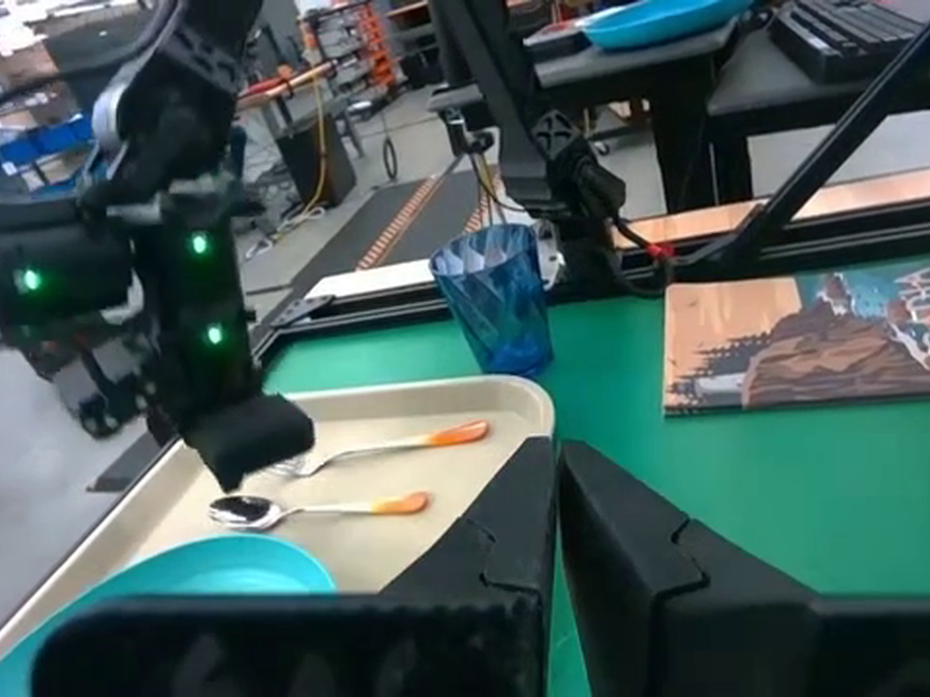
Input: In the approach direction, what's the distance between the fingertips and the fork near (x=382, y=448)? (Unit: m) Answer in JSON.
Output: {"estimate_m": 0.354}
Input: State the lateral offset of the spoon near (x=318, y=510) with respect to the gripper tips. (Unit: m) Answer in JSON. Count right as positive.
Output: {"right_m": -0.146}
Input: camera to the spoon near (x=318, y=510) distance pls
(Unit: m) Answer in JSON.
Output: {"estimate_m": 0.466}
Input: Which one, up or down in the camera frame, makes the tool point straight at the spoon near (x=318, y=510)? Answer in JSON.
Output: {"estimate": "down"}
